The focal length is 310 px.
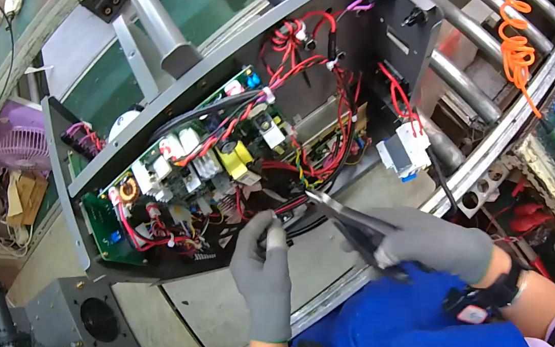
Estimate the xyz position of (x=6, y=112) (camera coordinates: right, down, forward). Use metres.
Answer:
(-0.615, -0.129, 0.500)

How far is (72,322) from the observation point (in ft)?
1.685

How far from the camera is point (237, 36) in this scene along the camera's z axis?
0.232 metres

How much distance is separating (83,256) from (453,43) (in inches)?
37.79

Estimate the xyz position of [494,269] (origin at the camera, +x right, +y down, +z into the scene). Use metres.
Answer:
(0.223, 0.102, 0.257)

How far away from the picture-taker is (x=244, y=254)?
0.362 meters

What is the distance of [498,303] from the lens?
0.262 m

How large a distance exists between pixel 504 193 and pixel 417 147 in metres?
0.597

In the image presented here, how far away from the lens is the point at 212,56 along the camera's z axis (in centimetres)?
23.4

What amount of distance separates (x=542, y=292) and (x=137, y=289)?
79.1 centimetres

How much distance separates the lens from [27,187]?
75.7 centimetres

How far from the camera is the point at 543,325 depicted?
9.09 inches

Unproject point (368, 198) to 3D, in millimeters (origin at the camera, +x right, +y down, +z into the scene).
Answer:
(173, 49, 584)

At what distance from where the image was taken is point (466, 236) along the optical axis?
0.865ft

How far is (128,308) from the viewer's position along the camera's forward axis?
0.680 meters
